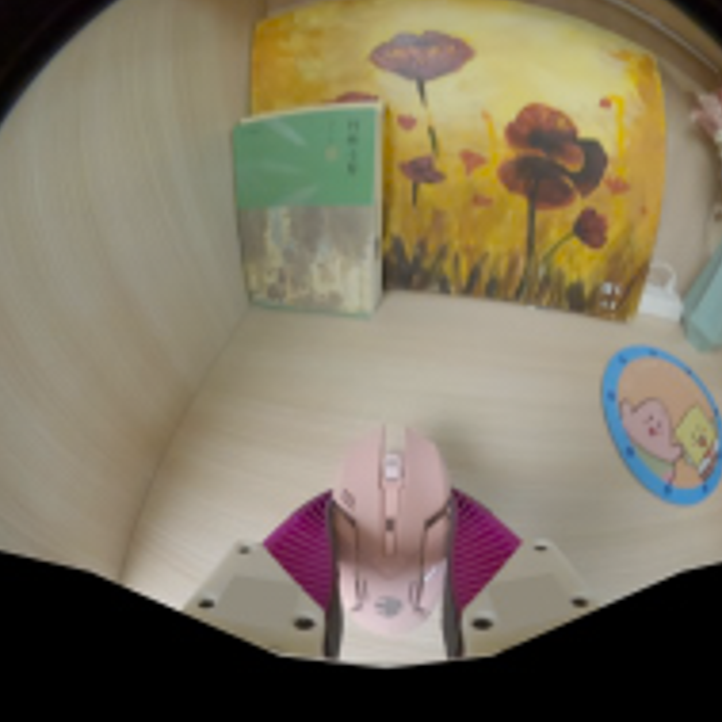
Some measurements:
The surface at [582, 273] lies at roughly 31.5cm from the camera.
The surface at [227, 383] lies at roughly 34.1cm from the camera.
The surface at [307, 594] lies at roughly 7.6cm from the camera.
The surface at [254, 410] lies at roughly 31.3cm from the camera.
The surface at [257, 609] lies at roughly 6.7cm from the camera.
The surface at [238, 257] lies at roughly 37.9cm from the camera.
